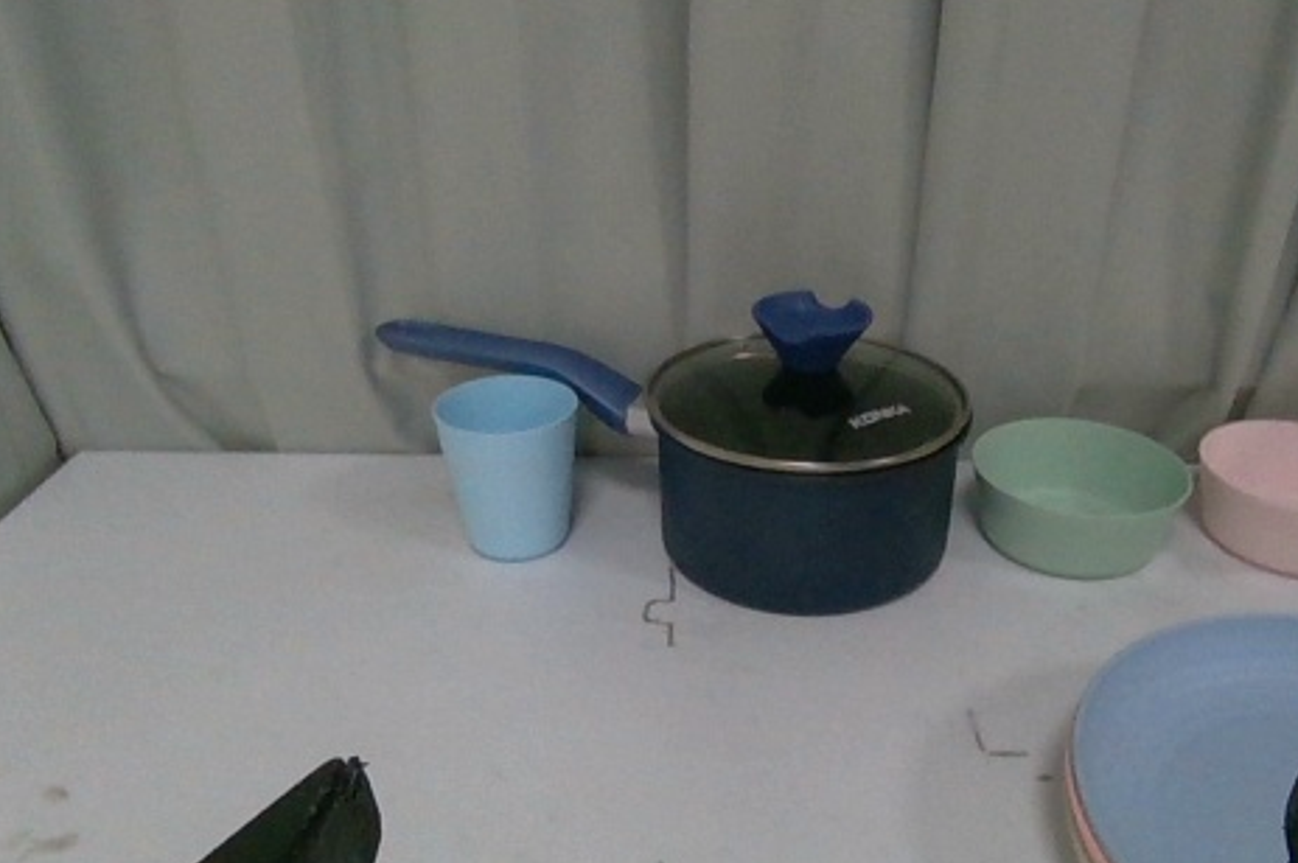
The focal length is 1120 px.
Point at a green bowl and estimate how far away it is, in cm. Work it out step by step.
Pixel: (1103, 474)
Edges: (979, 498), (1187, 498)
Apparent size = 1187 - 979 = 208 px
Actual size: about 11.0 cm
Distance from the camera = focal length * actual size / apparent size = 1120 * 11.0 / 208 = 59.2 cm
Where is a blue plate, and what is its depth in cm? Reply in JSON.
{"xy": [1201, 721], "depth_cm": 48.6}
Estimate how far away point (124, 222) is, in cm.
62.5
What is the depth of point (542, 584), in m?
0.599
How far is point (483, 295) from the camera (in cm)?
64.1
